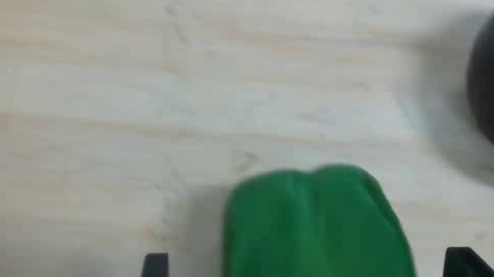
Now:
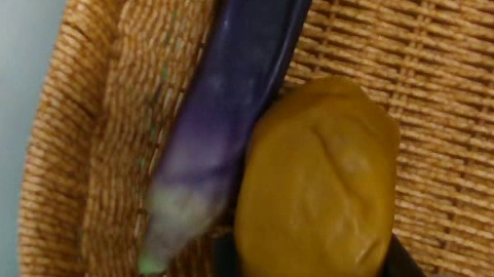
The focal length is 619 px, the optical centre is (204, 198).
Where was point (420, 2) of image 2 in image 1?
out of view
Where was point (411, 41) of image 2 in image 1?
out of view
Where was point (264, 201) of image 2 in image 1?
out of view
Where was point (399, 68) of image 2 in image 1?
out of view
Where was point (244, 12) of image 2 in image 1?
out of view
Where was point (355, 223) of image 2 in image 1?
out of view
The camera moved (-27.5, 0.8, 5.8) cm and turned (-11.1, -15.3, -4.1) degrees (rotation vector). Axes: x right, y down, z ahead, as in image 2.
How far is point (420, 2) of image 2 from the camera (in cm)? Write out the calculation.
Match in image 1: out of view, so can't triangulate
Estimated depth ≈ 22.8 cm
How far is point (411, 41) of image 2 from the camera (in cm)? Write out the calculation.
Match in image 1: out of view, so can't triangulate
Estimated depth ≈ 22.7 cm
